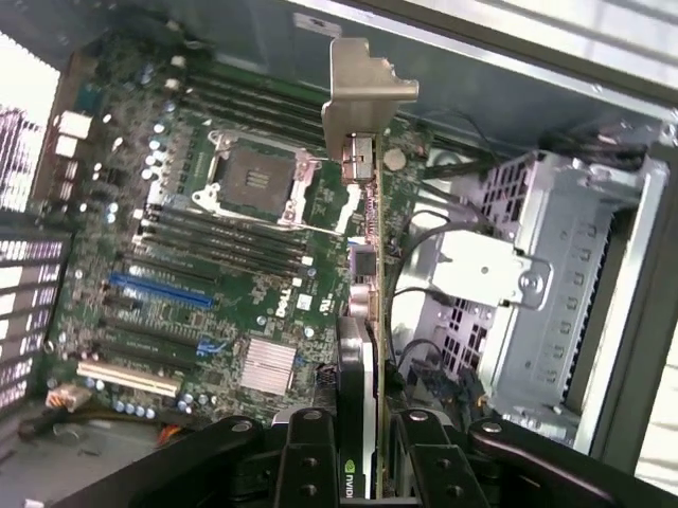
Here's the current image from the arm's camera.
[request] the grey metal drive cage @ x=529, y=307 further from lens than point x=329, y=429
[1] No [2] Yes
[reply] 2
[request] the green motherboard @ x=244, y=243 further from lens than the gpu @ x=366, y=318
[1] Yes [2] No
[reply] 1
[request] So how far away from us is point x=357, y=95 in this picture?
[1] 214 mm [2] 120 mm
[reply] 2
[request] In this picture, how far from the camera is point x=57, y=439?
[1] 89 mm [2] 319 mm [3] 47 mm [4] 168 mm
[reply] 2
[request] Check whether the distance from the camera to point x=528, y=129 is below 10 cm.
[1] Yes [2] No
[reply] 2
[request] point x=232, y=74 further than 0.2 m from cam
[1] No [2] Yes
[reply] 2
